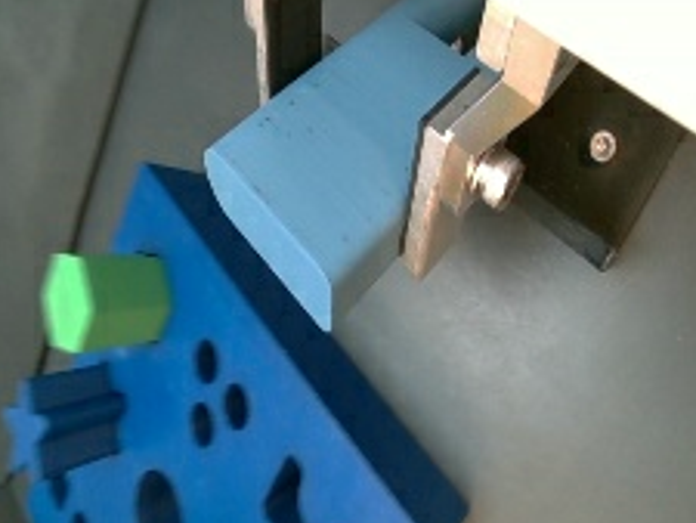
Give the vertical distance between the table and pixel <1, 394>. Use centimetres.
2.1 cm
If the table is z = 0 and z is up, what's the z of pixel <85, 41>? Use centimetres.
2.8 cm
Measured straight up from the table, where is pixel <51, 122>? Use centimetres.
3.4 cm
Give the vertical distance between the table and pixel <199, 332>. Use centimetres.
4.9 cm
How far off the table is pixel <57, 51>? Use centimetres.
4.0 cm
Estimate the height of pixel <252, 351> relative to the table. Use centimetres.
5.0 cm
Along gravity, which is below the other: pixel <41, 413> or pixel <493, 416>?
pixel <493, 416>
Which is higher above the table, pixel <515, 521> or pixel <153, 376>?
pixel <153, 376>
